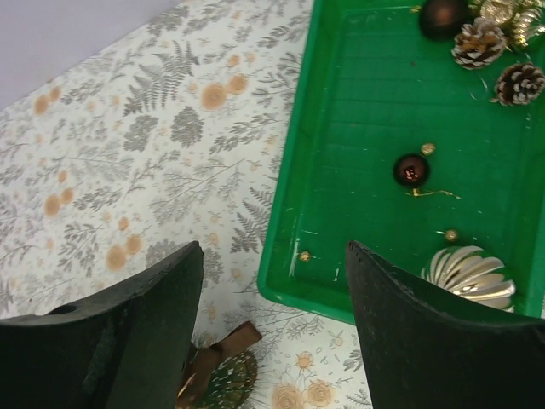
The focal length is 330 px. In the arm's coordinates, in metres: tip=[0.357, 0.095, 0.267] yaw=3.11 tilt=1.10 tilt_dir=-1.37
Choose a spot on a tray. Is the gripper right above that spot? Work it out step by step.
Tray: pixel (383, 91)
Where the gripper would land: (364, 262)
Error right in the image ~ 0.034 m
Error up in the image ~ 0.195 m
Image right, in the arm's axes = (cos(yaw), sin(yaw)) = (cos(3.11), sin(3.11)) = (-1.000, 0.032)
Image up, in the arm's axes = (-sin(yaw), cos(yaw)) = (-0.032, -1.000)
Move = error right * image right + error up * image up = 0.034 * (-1.000, 0.032) + 0.195 * (-0.032, -1.000) = (-0.040, -0.194) m
New position = tip + move = (0.357, 0.095) + (-0.040, -0.194) = (0.317, -0.099) m
Length of the move = sqrt((-0.040)**2 + (-0.194)**2) = 0.198 m
Lined up (within 0.02 m)? 0.198 >= 0.02, so no
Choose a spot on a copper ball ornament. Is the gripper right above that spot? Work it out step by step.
Copper ball ornament: pixel (441, 17)
Where the gripper would land: (364, 262)
Error right in the image ~ 0.097 m
Error up in the image ~ 0.244 m
Image right, in the arm's axes = (cos(yaw), sin(yaw)) = (cos(3.11), sin(3.11)) = (-1.000, 0.032)
Image up, in the arm's axes = (-sin(yaw), cos(yaw)) = (-0.032, -1.000)
Move = error right * image right + error up * image up = 0.097 * (-1.000, 0.032) + 0.244 * (-0.032, -1.000) = (-0.105, -0.241) m
New position = tip + move = (0.357, 0.095) + (-0.105, -0.241) = (0.252, -0.146) m
Length of the move = sqrt((-0.105)**2 + (-0.241)**2) = 0.263 m
Lined up (within 0.02 m)? 0.263 >= 0.02, so no
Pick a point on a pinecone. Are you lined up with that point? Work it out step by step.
Pinecone: pixel (481, 42)
Where the gripper would land: (364, 262)
Error right in the image ~ 0.130 m
Error up in the image ~ 0.206 m
Image right, in the arm's axes = (cos(yaw), sin(yaw)) = (cos(3.11), sin(3.11)) = (-1.000, 0.032)
Image up, in the arm's axes = (-sin(yaw), cos(yaw)) = (-0.032, -1.000)
Move = error right * image right + error up * image up = 0.130 * (-1.000, 0.032) + 0.206 * (-0.032, -1.000) = (-0.137, -0.202) m
New position = tip + move = (0.357, 0.095) + (-0.137, -0.202) = (0.220, -0.107) m
Length of the move = sqrt((-0.137)**2 + (-0.202)**2) = 0.244 m
Lined up (within 0.02 m)? 0.244 >= 0.02, so no
